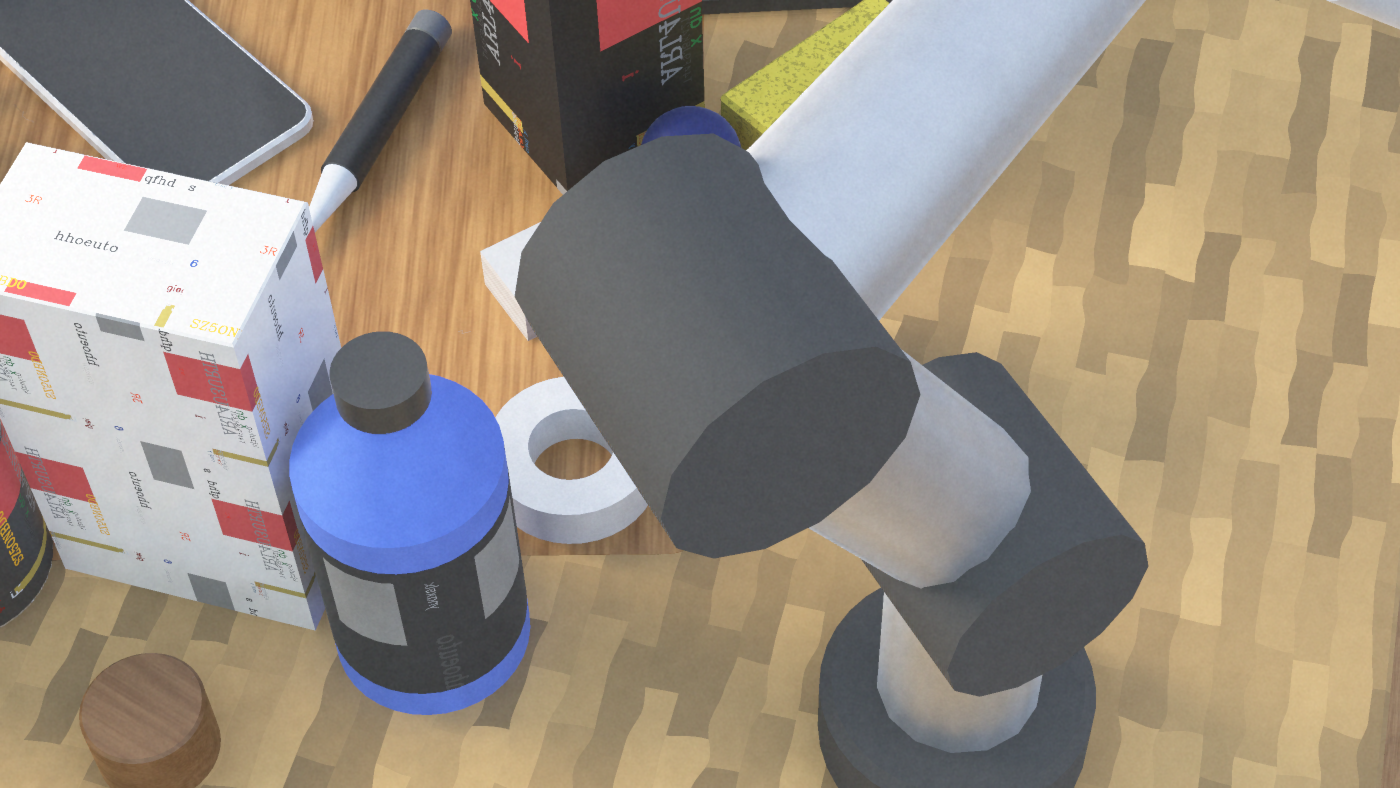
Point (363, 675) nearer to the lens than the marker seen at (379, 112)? Yes
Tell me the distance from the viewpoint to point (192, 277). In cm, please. About 74.6 centimeters
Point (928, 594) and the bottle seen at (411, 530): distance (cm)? About 16.7 centimeters
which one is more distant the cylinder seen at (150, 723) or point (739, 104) Point (739, 104)
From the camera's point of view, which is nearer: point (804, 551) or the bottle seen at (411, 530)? The bottle seen at (411, 530)
